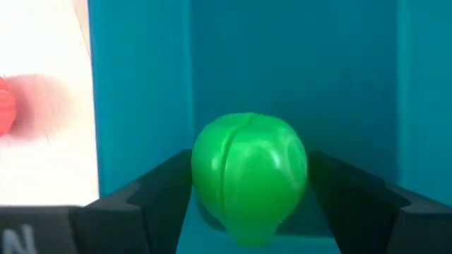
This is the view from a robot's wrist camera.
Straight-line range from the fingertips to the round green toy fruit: 0.025 m.
